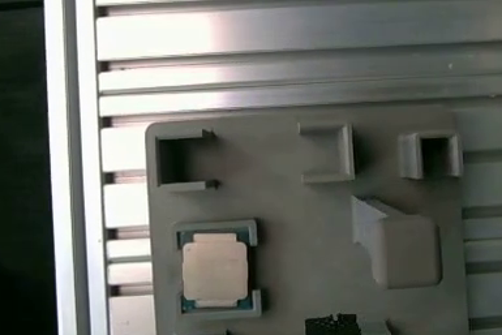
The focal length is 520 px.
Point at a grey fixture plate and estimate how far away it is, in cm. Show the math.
Location: (308, 269)
Edge pixels: (153, 257), (461, 236)
Apparent size = √((461 − 153)² + (257 − 236)²) = 309 px
Actual size ≈ 21.7 cm
Distance = focal length × actual size ÷ apparent size = 520 × 21.7 ÷ 309 = 36.5 cm
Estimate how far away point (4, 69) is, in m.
1.21
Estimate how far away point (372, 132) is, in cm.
36.7
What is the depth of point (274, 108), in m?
0.37
